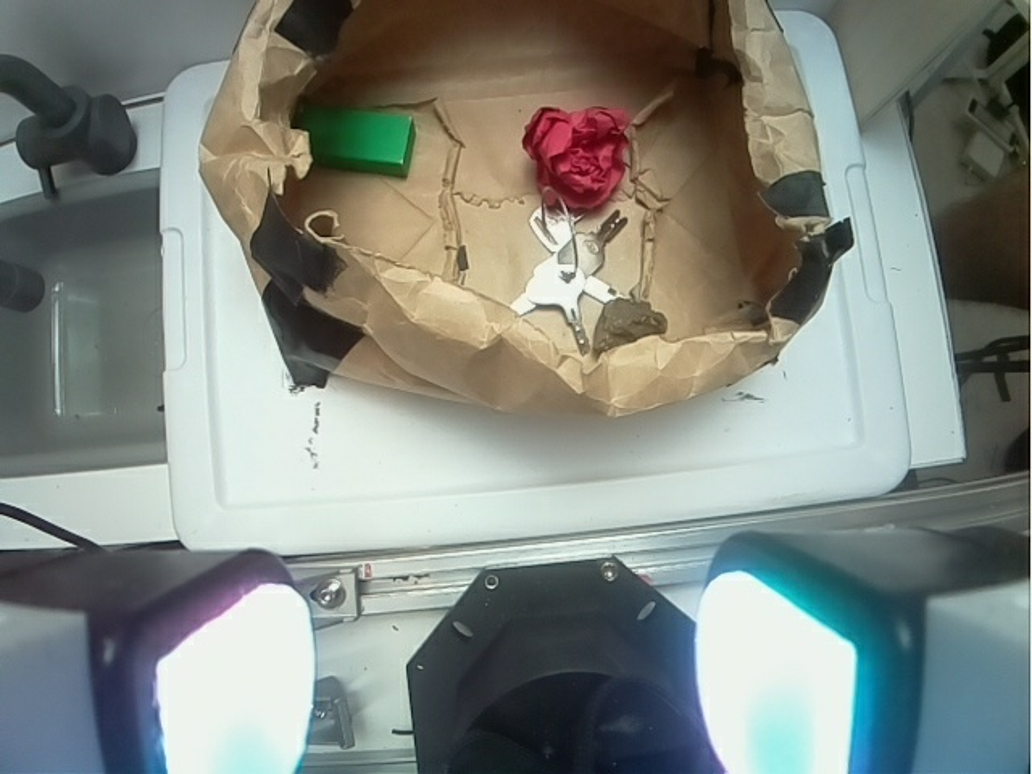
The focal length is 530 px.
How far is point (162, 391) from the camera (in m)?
0.305
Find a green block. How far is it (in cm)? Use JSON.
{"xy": [357, 141], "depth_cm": 29.4}
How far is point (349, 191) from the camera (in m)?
0.305
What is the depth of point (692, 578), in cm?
28.9
